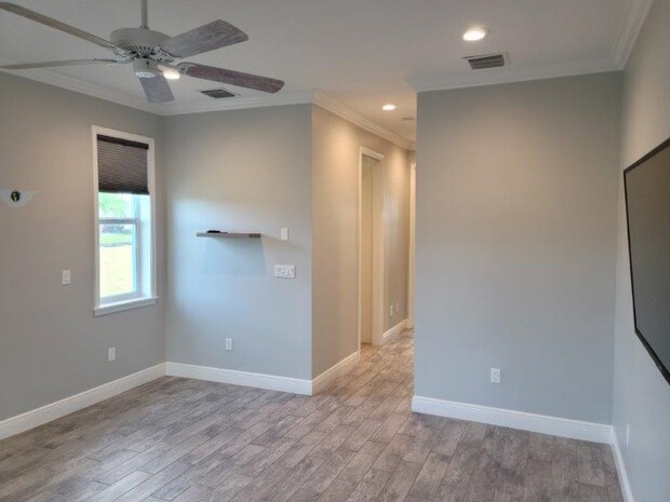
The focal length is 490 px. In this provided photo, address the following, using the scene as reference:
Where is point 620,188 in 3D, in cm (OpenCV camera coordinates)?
(190, -42, 325)

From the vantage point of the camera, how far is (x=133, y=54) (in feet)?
6.70

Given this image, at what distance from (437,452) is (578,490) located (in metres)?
0.86

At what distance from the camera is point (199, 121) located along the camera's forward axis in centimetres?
466

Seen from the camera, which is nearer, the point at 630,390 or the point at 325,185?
the point at 630,390

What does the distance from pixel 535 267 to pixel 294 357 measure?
2.18 metres

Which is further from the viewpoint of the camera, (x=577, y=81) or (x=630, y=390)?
(x=577, y=81)

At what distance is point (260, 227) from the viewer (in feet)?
14.6

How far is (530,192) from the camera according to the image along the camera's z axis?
3545 mm

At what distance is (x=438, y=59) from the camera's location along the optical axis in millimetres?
3311

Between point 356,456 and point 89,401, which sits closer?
point 356,456

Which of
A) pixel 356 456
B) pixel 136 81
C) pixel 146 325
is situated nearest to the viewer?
pixel 356 456

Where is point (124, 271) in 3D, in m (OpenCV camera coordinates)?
(-1.96, 0.19, 4.58)

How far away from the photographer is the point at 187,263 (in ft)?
15.7

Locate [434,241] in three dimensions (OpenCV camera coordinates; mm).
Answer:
(791, -77, 3872)

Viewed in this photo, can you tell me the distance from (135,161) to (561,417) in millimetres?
4142

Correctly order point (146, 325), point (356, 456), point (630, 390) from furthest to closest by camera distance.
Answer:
1. point (146, 325)
2. point (356, 456)
3. point (630, 390)

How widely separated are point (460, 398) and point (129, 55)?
3247mm

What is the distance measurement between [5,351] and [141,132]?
2.19 meters

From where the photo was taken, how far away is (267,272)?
446 centimetres

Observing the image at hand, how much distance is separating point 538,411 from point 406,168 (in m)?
3.97

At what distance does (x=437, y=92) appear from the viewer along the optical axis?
3.80 meters

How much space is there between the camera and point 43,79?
3650 mm
